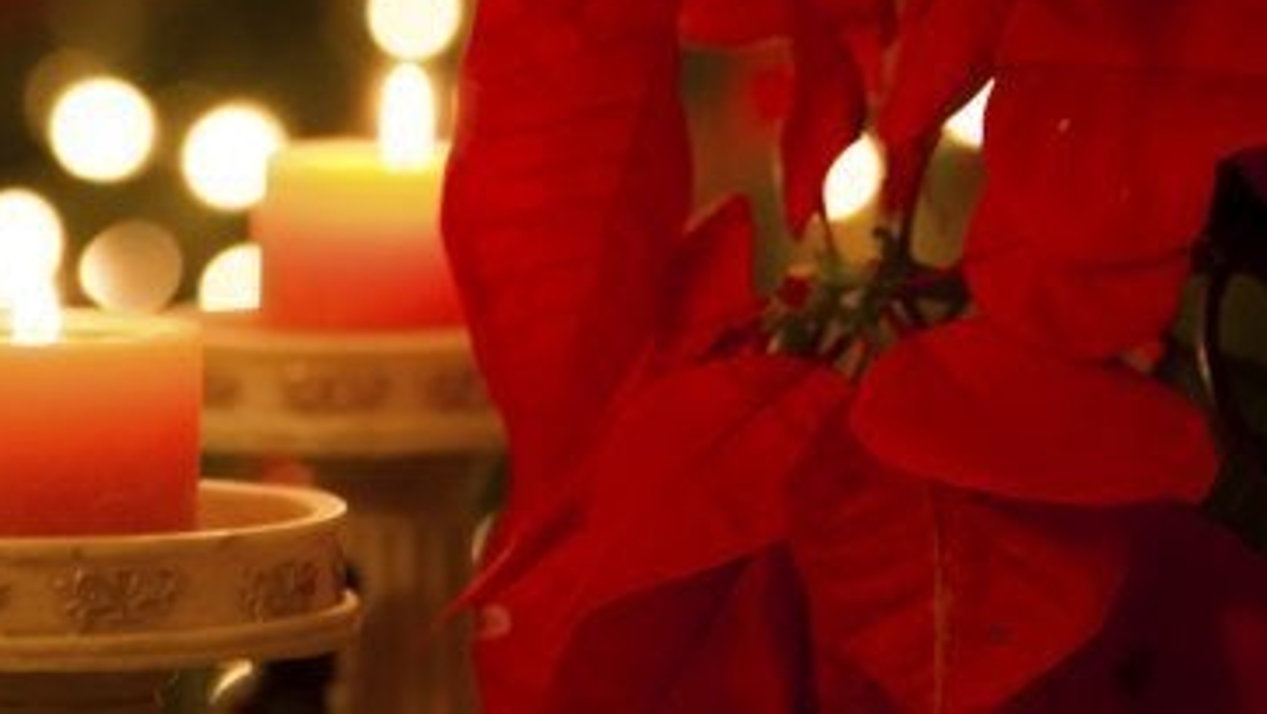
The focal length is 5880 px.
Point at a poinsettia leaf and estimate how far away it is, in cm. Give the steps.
Pixel: (656, 505)
Edge pixels: (488, 652), (820, 365)
Size in the image = sqrt((820 - 488)^2 + (652 - 365)^2) = 439 px
Physical size: about 7.9 cm
Depth = focal length * physical size / size in the image = 5880 * 7.9 / 439 = 105.8 cm
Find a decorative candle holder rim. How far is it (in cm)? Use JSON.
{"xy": [208, 530], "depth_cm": 124.7}
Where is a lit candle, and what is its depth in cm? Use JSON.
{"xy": [22, 421], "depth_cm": 122.4}
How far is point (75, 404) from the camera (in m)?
1.229
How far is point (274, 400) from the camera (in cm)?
140.9
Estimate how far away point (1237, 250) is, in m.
1.096
